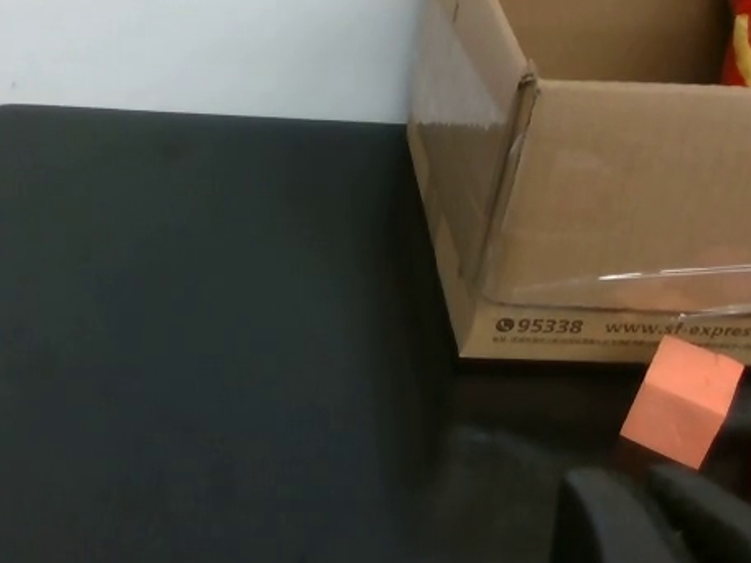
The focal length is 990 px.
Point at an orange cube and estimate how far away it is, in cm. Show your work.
Location: (684, 399)
Opposite edges: (660, 452), (706, 350)
Size in the image = √((706 − 660)² + (452 − 350)²) = 112 px
Actual size ≈ 4.8 cm
Depth = focal length × actual size / size in the image = 990 × 4.8 / 112 = 42.4 cm
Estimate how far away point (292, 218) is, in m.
0.552
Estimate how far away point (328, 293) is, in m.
0.504
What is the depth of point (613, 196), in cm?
40.0
